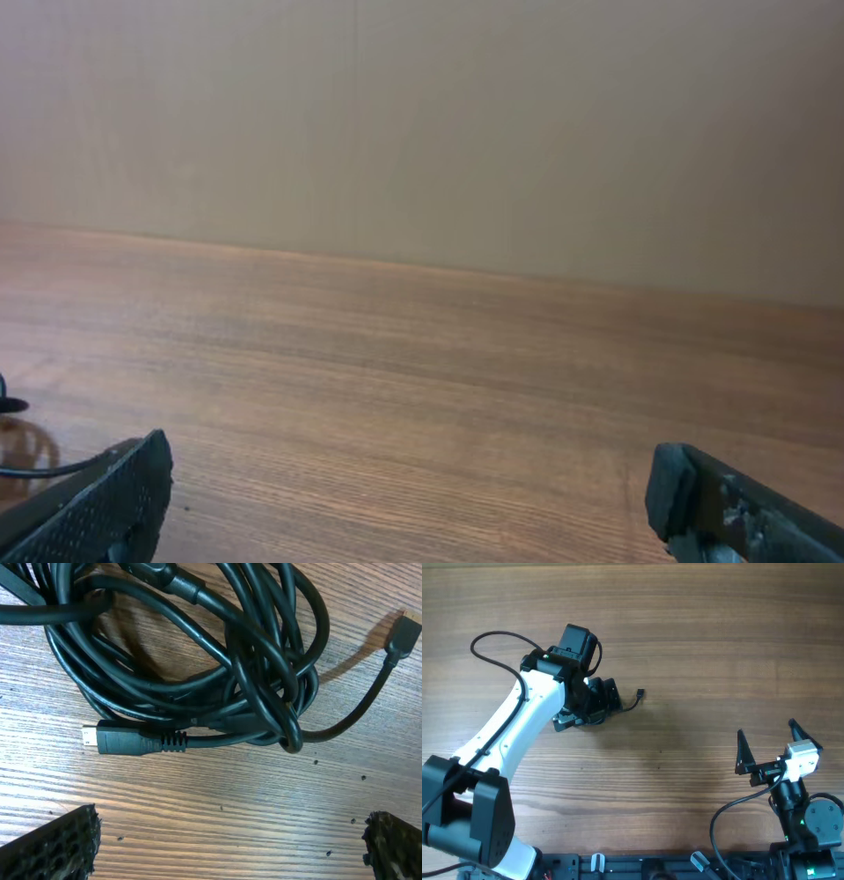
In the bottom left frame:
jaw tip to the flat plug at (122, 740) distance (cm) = 6
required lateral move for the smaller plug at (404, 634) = right
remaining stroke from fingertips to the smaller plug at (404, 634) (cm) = 10
